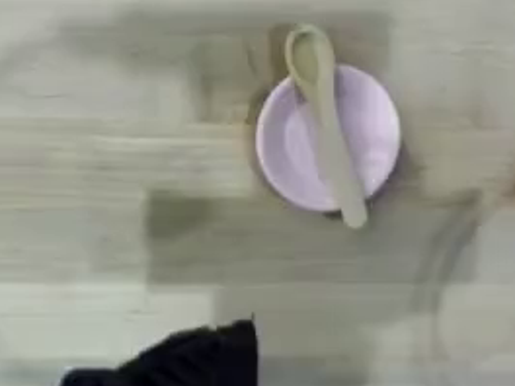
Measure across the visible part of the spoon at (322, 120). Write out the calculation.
True span ≈ 10.9 cm
Endpoints: (301, 23), (345, 223)
Apparent span = √((345 − 301)² + (223 − 23)²) = 205 px
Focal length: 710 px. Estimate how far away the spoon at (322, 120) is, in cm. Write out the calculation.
Depth = focal length × true span ÷ apparent span = 710 × 10.9 ÷ 205 = 37.8 cm
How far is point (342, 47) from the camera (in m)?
0.388
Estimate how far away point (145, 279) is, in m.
0.409
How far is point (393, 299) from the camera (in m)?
0.426
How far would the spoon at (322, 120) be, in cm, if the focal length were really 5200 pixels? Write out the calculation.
Depth = focal length × true span ÷ apparent span = 5200 × 10.9 ÷ 205 = 276.5 cm
